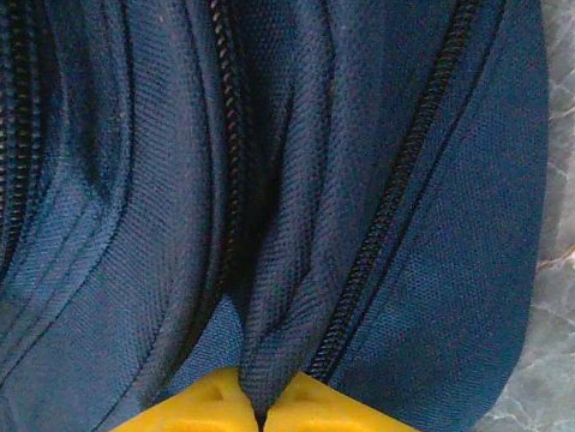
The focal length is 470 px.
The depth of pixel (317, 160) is 0.077 m.
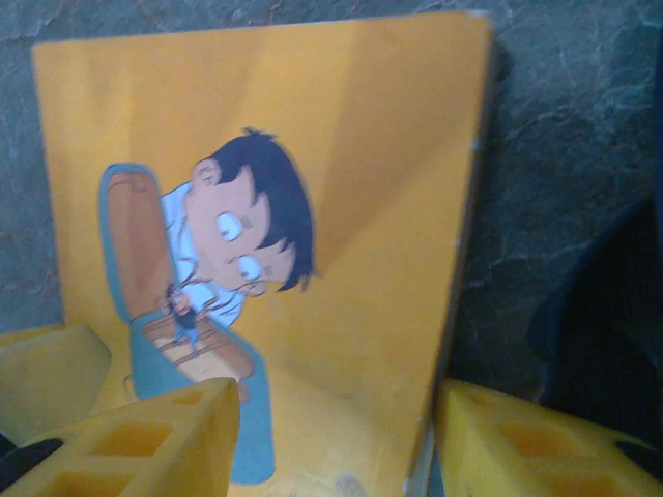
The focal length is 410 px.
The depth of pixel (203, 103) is 0.101 m.
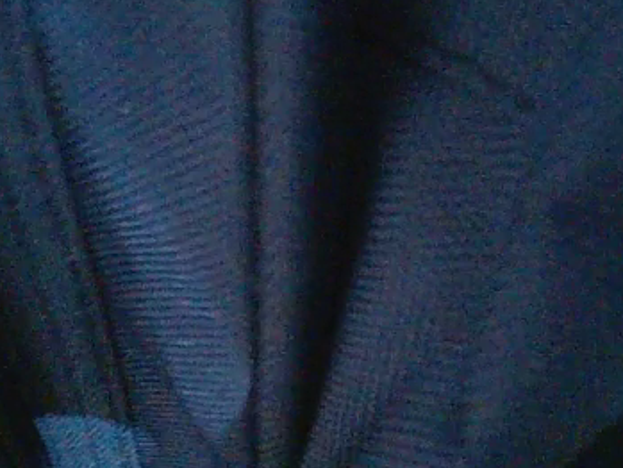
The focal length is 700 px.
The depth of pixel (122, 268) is 0.083 m.
